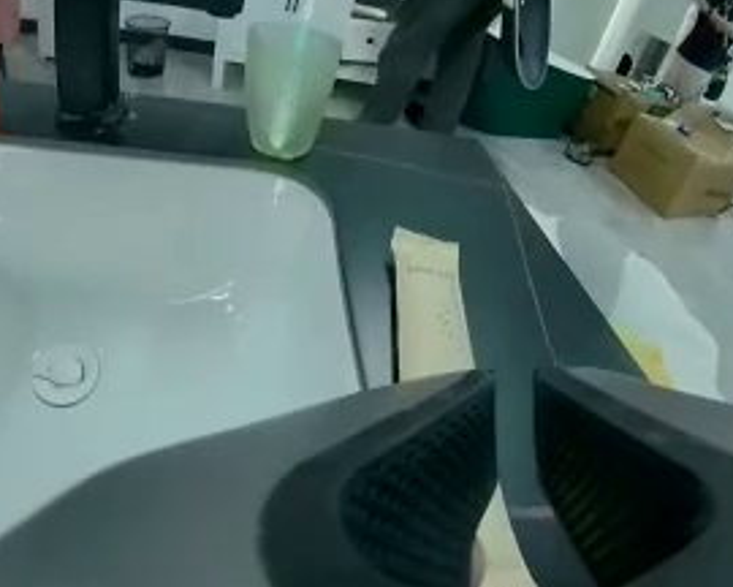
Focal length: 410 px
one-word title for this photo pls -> Washstand
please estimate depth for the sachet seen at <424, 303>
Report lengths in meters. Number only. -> 0.26
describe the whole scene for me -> A gripper with two dark, textured fingers is over a dark countertop with a white sink set into it. A pale, flat packet lies on the counter beside the sink, with a translucent greenish cup and a black faucet further back. Behind it is a room with people, cardboard boxes and white furniture on a light floor.
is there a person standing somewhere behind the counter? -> Yes, someone's legs in dark trousers are visible behind the counter.
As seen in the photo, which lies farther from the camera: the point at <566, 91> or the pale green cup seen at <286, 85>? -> point at <566, 91>
